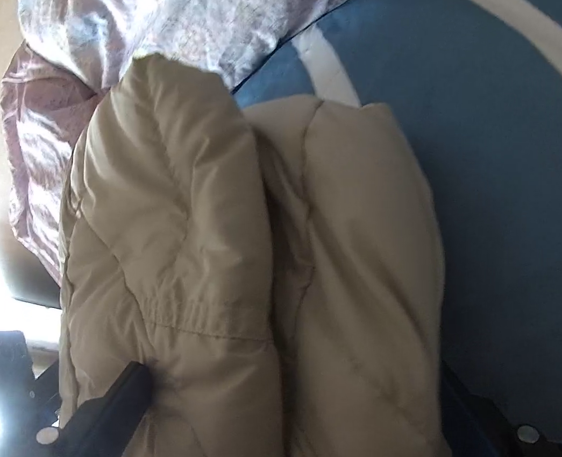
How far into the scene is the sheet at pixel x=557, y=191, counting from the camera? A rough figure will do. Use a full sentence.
Looking through the camera, the sheet at pixel x=557, y=191 is about 0.10 m away.
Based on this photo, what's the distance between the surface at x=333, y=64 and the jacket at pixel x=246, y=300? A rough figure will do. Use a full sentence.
Measured in 3D, the distance from the surface at x=333, y=64 to the jacket at pixel x=246, y=300 is 0.21 m.
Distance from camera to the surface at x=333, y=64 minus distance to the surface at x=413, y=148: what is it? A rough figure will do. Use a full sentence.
Relative to the camera, the surface at x=333, y=64 is deeper than the surface at x=413, y=148 by 0.07 m.
